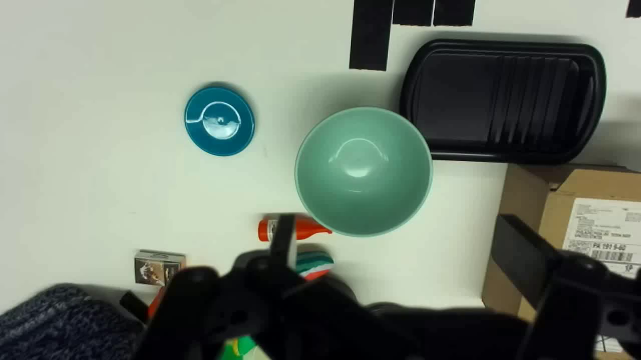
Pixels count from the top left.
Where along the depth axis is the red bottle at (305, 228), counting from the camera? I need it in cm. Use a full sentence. The red bottle at (305, 228) appears at a camera distance of 54.2 cm.
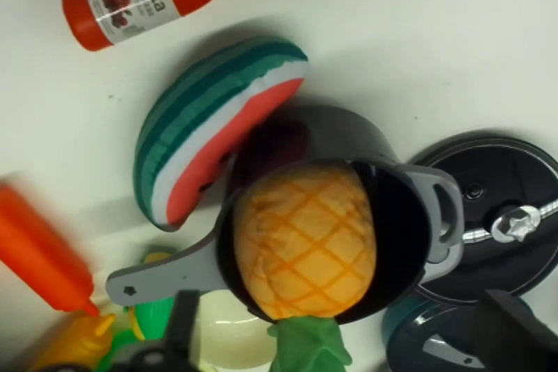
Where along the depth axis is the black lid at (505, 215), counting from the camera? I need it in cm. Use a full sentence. The black lid at (505, 215) appears at a camera distance of 32.1 cm.
